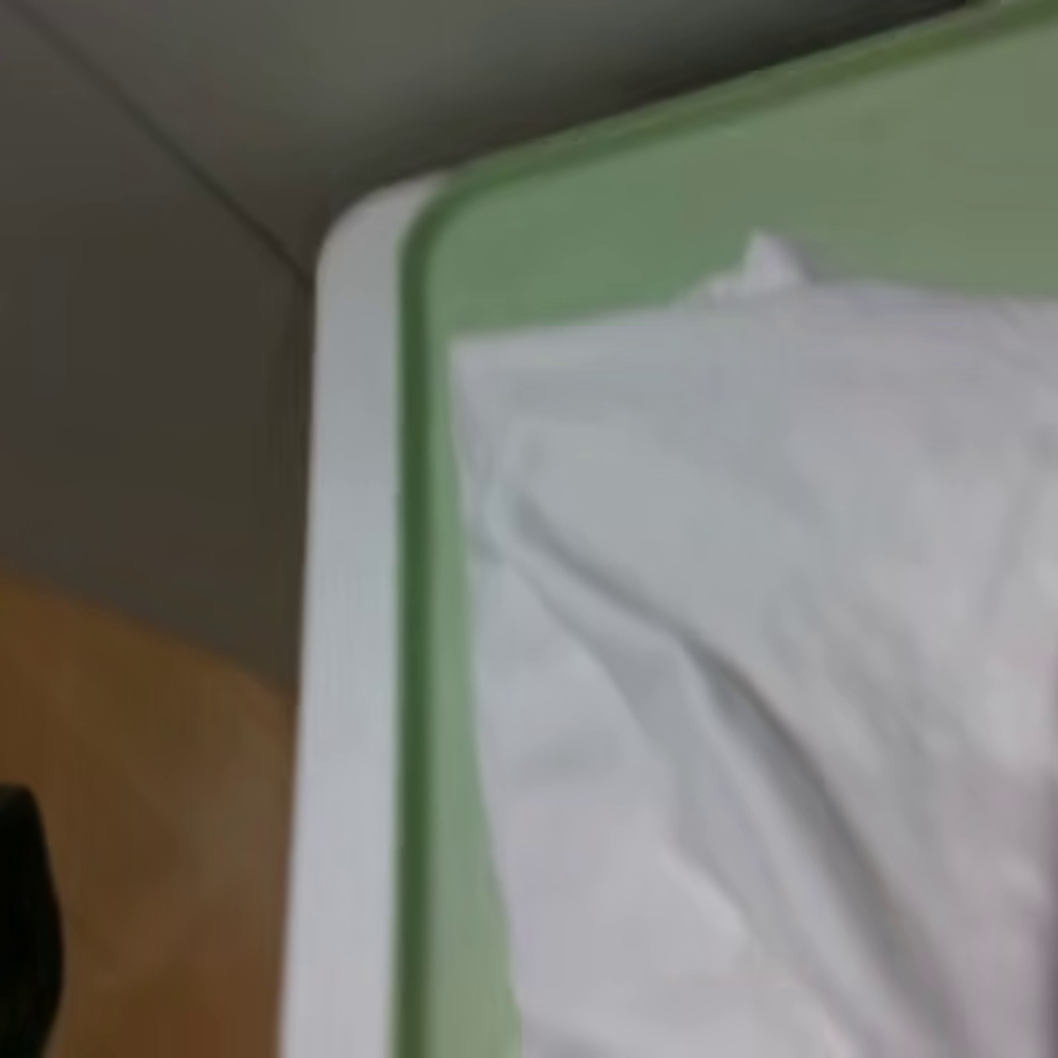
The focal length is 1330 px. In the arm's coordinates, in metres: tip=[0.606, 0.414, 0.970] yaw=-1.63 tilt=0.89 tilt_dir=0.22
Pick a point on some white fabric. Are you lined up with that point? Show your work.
White fabric: at (843, 695)
Where the gripper would land if lowered straight down: (886, 1045)
Gap right in the image ~ 0.000 m
Gap up in the image ~ 0.085 m
Image right, in the arm's axes = (cos(yaw), sin(yaw)) = (cos(-1.63), sin(-1.63)) = (-0.059, -0.998)
Image up, in the arm's axes = (-sin(yaw), cos(yaw)) = (0.998, -0.059)
Move = gap right * image right + gap up * image up = 0.000 * (-0.059, -0.998) + 0.085 * (0.998, -0.059) = (0.085, -0.005) m
Target = tip + move = (0.606, 0.414) + (0.085, -0.005) = (0.691, 0.409) m
Length of the move = sqrt(0.085**2 + (-0.005)**2) = 0.085 m
Lined up (within 0.02 m)? 0.085 >= 0.02, so no
